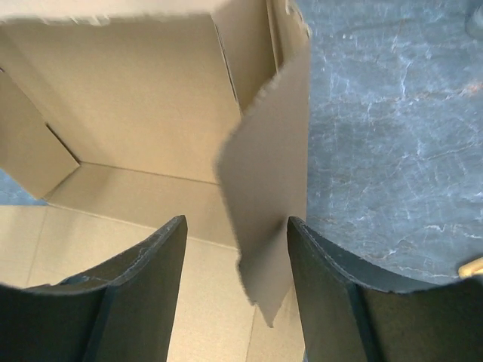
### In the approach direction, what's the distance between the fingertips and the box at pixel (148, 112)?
12.1 centimetres

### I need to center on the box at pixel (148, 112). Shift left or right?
left

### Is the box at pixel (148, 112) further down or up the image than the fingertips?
up

